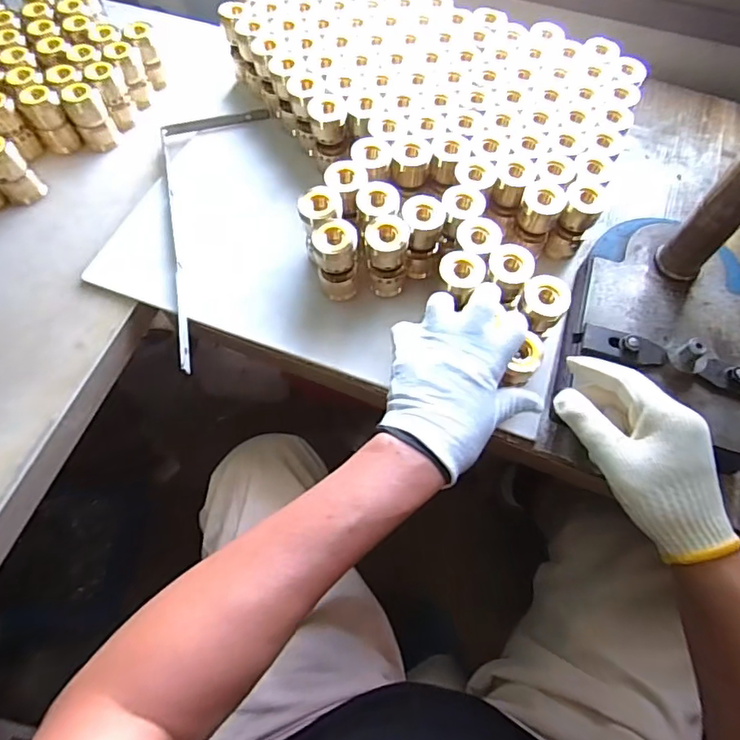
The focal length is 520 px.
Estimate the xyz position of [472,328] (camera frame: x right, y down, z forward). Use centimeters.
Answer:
(8.6, -3.6, 42.2)

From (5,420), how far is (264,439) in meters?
0.258

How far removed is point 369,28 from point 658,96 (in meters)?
0.417

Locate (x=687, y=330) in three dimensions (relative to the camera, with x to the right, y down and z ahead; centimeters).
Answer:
(31.1, -3.9, 48.3)

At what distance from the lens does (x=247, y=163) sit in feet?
2.092

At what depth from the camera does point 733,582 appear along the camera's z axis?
353mm

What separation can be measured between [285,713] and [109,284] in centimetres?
44.8

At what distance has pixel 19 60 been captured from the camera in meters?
0.627

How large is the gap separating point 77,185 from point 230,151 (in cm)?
18.6

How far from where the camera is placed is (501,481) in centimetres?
117.1

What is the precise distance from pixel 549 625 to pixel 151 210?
66.7 centimetres

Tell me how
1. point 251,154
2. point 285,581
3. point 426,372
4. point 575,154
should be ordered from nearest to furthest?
point 285,581
point 426,372
point 575,154
point 251,154

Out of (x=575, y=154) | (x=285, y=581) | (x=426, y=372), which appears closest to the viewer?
(x=285, y=581)

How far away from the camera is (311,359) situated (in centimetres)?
53.3

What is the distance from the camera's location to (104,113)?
2.059ft

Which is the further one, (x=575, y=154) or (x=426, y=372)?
(x=575, y=154)

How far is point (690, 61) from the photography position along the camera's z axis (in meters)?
0.645

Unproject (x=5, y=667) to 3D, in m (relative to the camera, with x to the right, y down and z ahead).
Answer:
(-0.664, 0.538, 1.067)

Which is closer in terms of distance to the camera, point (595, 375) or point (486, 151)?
point (595, 375)

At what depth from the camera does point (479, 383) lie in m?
0.411

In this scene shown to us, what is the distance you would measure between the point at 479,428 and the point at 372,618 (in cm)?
33.1

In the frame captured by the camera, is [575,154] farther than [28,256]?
No

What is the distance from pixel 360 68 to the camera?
1.882 feet
